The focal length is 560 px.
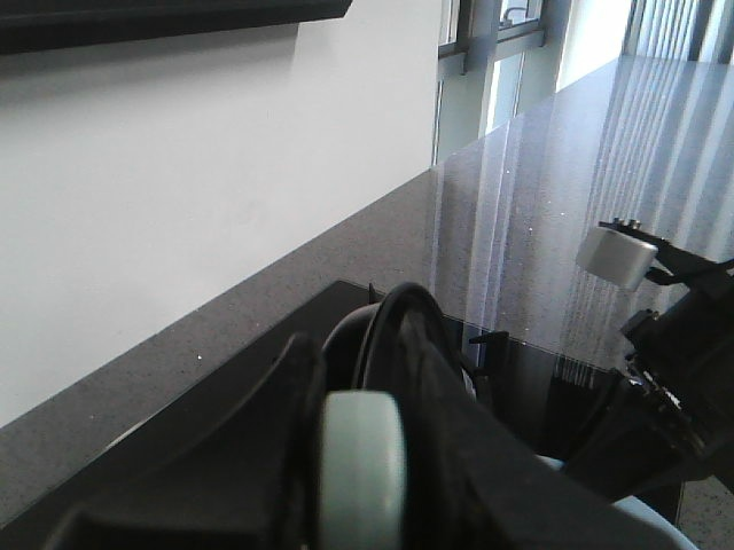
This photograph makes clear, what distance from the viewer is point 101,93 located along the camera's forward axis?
482 millimetres

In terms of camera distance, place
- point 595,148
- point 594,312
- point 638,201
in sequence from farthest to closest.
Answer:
point 595,148
point 638,201
point 594,312

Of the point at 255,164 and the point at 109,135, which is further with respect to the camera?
the point at 255,164

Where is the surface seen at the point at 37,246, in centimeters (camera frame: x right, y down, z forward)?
(-27.5, -0.2, 47.2)

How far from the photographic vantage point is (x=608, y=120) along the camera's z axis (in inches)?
58.68

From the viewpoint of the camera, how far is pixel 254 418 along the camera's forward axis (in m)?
0.086

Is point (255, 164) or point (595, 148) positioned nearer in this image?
point (255, 164)

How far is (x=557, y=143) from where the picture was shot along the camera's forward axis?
1.298 meters

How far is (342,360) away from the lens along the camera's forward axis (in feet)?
0.483

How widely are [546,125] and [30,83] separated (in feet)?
4.134

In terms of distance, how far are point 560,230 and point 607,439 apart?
619 millimetres

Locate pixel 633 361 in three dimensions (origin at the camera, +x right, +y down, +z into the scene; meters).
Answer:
(0.148, 0.062, 0.315)

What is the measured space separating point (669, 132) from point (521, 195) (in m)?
0.640

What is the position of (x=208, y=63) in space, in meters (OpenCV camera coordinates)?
(-0.161, -0.188, 0.571)

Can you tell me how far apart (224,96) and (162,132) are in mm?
88

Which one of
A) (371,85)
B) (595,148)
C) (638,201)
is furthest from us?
(595,148)

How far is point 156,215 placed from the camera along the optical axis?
570 mm

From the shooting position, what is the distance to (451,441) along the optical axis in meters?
0.082

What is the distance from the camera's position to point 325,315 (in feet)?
2.154

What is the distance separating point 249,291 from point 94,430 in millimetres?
249

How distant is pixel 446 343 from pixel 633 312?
54.4cm

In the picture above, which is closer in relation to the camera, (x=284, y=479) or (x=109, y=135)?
(x=284, y=479)

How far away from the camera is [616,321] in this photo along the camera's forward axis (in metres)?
0.657
